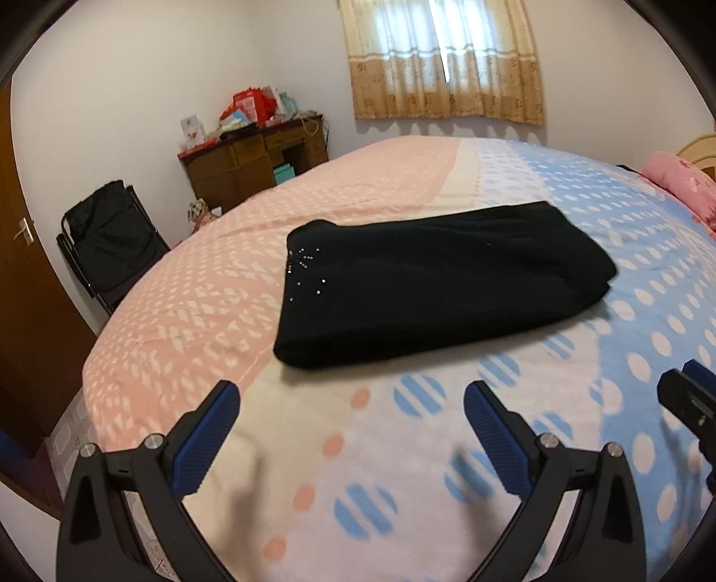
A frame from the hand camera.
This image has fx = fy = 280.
Estimate the camera's range to the point at (291, 228).
The point at (291, 228) sits about 34 cm away.
How far does the camera sit from the folded black pants located at (429, 281)?
That's 18 cm.
What's the 3D distance the point at (189, 222) to the bed located at (402, 447)?
Straight line: 208 cm.
How far does the point at (467, 454) lie from the point of view of this shot?
Estimated at 12 cm.
